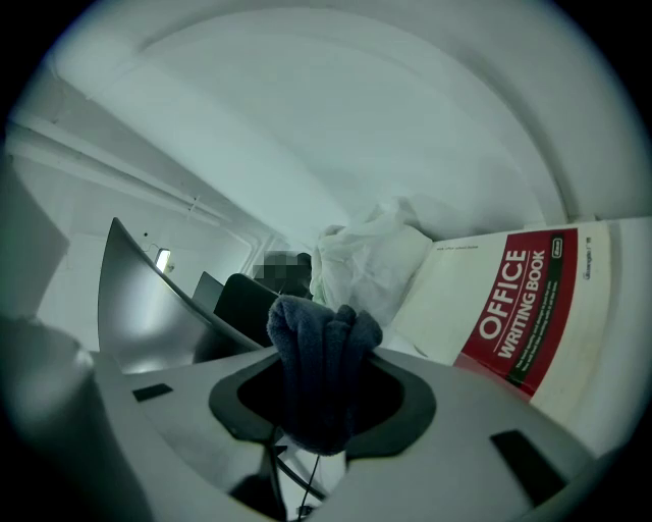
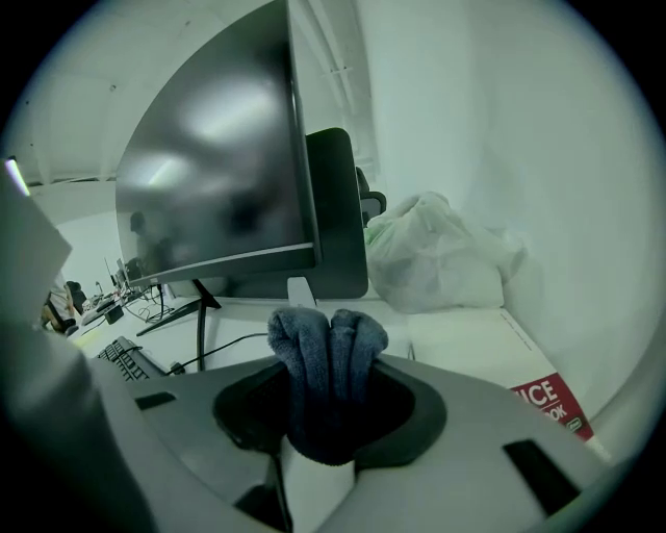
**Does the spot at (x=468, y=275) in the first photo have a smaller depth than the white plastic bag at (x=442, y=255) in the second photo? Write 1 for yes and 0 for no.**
1

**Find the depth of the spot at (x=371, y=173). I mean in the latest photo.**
106.0 inches.

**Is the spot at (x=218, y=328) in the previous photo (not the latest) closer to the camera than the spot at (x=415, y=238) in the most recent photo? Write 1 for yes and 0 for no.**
1

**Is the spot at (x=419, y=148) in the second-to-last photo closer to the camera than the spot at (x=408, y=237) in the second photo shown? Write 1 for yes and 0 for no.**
1

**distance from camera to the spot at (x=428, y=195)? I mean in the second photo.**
9.0 inches.

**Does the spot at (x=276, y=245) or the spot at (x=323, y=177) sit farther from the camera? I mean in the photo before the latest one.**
The spot at (x=276, y=245).

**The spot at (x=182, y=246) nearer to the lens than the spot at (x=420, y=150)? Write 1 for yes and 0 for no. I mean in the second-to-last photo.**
0

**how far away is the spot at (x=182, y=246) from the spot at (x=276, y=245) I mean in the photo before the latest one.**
74.7 inches.

